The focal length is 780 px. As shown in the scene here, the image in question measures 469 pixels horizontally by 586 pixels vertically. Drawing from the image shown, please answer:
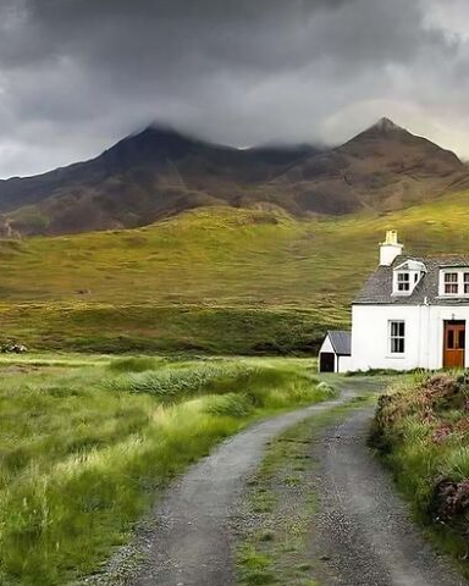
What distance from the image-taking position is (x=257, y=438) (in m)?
24.2

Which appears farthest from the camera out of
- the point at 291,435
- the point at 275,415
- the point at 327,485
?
the point at 275,415

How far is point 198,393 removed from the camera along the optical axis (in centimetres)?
3625

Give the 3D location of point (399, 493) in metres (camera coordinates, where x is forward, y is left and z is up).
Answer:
(15.85, -3.37, -4.10)

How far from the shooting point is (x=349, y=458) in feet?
66.4

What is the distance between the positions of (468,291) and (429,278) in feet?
10.8

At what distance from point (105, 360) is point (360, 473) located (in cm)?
5134

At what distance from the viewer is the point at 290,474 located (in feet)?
60.3

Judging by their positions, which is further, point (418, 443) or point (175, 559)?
point (418, 443)

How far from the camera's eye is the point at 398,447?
19.3 metres

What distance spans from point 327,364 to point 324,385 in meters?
18.2

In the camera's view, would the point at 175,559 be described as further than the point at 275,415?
No

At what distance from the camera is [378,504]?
14960 mm

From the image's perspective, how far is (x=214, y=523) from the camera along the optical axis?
14046 millimetres

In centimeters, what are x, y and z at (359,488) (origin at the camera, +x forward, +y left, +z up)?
(1642, -264, -414)

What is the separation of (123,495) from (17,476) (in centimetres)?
372

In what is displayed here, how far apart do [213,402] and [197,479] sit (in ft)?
39.3

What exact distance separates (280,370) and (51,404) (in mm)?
14016

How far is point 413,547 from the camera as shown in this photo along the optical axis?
39.5 feet

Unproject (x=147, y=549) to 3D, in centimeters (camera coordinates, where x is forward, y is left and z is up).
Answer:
(1253, 139, -411)

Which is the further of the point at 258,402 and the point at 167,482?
the point at 258,402

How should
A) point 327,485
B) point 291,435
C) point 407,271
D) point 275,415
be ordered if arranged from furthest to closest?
point 407,271
point 275,415
point 291,435
point 327,485

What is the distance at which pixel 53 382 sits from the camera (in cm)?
4044
